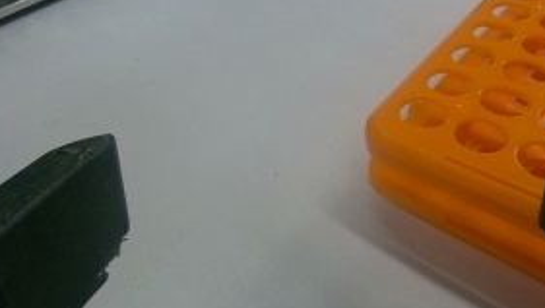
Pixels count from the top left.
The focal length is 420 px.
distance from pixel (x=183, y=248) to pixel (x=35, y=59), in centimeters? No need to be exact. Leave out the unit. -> 22
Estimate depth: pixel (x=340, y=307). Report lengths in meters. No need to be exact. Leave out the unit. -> 0.16
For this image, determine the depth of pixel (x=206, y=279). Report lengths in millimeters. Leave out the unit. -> 176
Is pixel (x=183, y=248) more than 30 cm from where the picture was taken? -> No.
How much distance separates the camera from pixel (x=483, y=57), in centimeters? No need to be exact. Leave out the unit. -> 18
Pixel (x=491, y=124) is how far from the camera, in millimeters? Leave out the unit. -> 146
